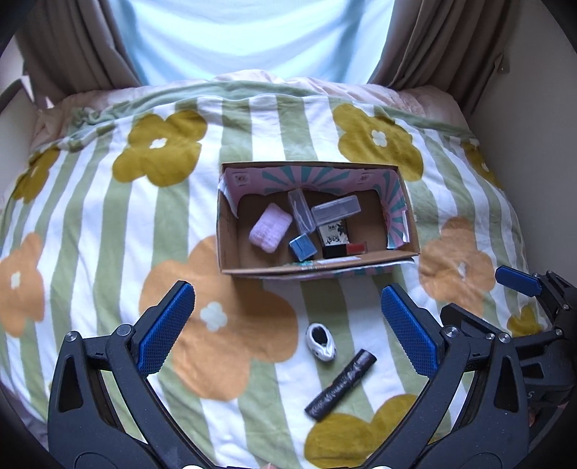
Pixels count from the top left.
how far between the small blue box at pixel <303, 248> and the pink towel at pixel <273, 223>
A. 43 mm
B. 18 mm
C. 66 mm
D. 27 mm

C

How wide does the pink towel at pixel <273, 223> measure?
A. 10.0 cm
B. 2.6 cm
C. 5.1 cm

C

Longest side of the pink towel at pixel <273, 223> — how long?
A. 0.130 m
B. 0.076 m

B

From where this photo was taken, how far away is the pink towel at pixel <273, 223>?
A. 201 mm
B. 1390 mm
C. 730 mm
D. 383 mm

D

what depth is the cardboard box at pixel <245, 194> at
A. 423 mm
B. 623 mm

A

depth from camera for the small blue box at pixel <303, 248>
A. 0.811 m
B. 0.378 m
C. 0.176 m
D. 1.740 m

B

